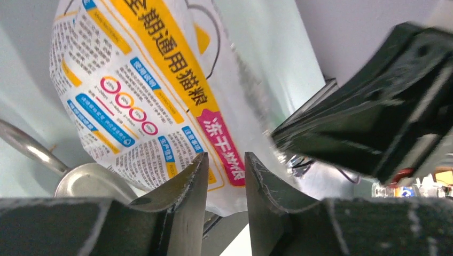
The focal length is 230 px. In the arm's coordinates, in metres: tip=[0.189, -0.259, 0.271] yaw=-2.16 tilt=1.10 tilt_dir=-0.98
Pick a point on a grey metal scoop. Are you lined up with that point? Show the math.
Grey metal scoop: pixel (88, 181)
Where the gripper would land if it went straight down: (162, 155)
Error right in the picture ~ -0.053 m
Error up in the picture ~ -0.038 m
Picture right, in the arm's axes = (cos(yaw), sin(yaw)) = (cos(-2.16), sin(-2.16)) = (-0.556, -0.831)
Picture up, in the arm's axes = (-sin(yaw), cos(yaw)) = (0.831, -0.556)
Move = error right * picture right + error up * picture up = -0.053 * (-0.556, -0.831) + (-0.038) * (0.831, -0.556) = (-0.002, 0.065) m
New position = tip + move = (0.189, -0.259) + (-0.002, 0.065) = (0.187, -0.194) m
Length of the move = sqrt((-0.002)**2 + 0.065**2) = 0.065 m
Lined up (within 0.02 m)? 0.065 >= 0.02, so no
